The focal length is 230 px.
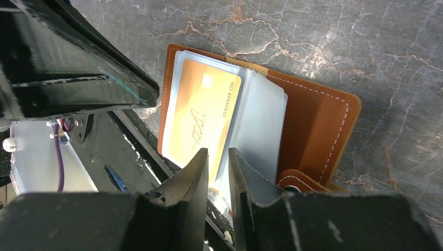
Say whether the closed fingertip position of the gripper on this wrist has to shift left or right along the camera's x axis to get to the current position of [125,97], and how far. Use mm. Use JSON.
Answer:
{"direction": "left", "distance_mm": 64}

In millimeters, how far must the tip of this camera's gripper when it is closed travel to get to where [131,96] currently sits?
71

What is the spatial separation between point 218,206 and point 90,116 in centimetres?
21.9

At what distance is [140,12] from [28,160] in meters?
0.556

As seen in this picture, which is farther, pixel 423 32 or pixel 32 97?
pixel 32 97

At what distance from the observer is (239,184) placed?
8.7 cm

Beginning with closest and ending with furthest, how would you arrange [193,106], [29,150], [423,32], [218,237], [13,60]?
[423,32], [13,60], [193,106], [218,237], [29,150]

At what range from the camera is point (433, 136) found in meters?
0.102

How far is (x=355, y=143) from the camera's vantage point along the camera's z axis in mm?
121

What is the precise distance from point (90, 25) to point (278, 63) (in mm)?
126

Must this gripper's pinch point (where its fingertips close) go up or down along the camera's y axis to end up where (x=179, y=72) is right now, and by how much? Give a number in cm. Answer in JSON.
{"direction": "up", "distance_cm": 6.0}

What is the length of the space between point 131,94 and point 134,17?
4.63 inches

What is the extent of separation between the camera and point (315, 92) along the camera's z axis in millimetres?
127

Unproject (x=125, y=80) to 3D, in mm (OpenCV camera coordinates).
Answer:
(-62, -30, 148)

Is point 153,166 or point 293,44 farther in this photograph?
point 153,166

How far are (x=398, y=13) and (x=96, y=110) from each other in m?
0.178

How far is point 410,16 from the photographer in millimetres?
101

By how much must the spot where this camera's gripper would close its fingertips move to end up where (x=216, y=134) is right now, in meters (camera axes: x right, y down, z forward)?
(-0.002, -0.011, 0.011)

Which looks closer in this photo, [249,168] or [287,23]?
[249,168]

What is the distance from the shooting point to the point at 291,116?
0.137 m

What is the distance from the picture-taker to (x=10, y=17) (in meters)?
0.118

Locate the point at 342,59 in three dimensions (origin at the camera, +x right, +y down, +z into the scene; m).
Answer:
(0.065, -0.036, 0.120)

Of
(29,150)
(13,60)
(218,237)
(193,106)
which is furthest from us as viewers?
(29,150)

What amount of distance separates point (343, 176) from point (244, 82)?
0.079m

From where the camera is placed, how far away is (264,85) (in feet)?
0.442

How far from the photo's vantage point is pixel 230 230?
0.663 ft

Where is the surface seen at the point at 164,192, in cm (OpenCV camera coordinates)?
(-1.9, 2.3, 7.7)
